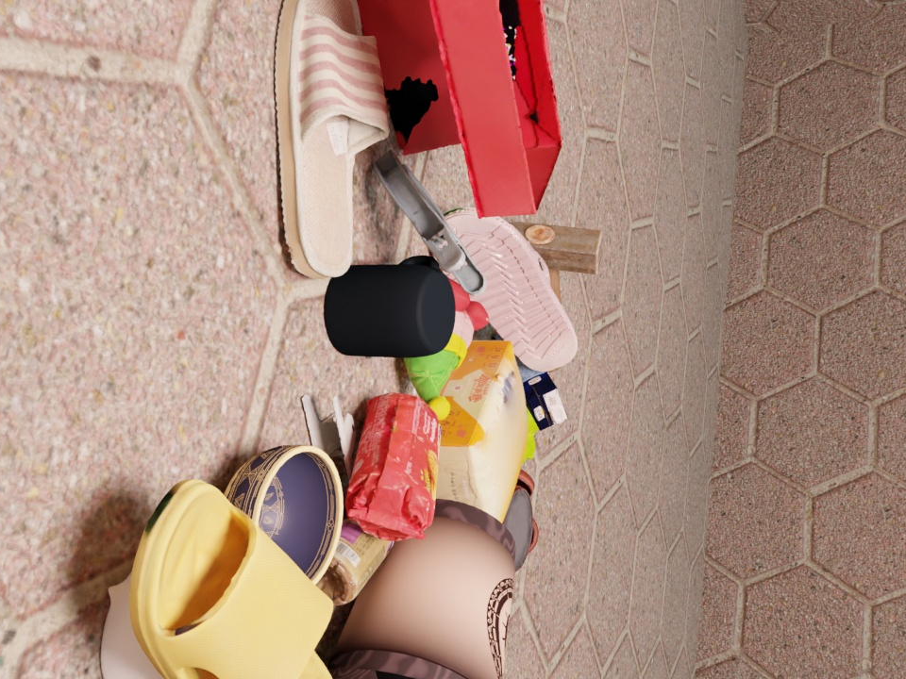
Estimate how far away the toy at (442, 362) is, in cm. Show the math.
Endpoints: (466, 292), (421, 398)
Physical size ≈ 11.7 cm
Apparent size = sqrt((466 - 421)^2 + (398 - 292)^2) = 115 px
Focal length ≈ 870 px
Distance = focal length * physical size / apparent size = 870 * 11.7 / 115 = 88.5 cm
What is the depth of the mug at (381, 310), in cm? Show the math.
Endpoints: (323, 310), (455, 310)
Physical size ≈ 12.2 cm
Apparent size = 455 - 323 = 132 px
Distance = focal length * physical size / apparent size = 870 * 12.2 / 132 = 80.4 cm
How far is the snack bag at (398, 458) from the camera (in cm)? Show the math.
Endpoints: (414, 395), (381, 539)
Physical size ≈ 13.2 cm
Apparent size = sqrt((414 - 381)^2 + (539 - 395)^2) = 148 px
Distance = focal length * physical size / apparent size = 870 * 13.2 / 148 = 77.6 cm
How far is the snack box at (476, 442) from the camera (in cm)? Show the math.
Endpoints: (499, 340), (489, 515)
Physical size ≈ 19.5 cm
Apparent size = sqrt((499 - 489)^2 + (515 - 340)^2) = 175 px
Distance = focal length * physical size / apparent size = 870 * 19.5 / 175 = 96.9 cm
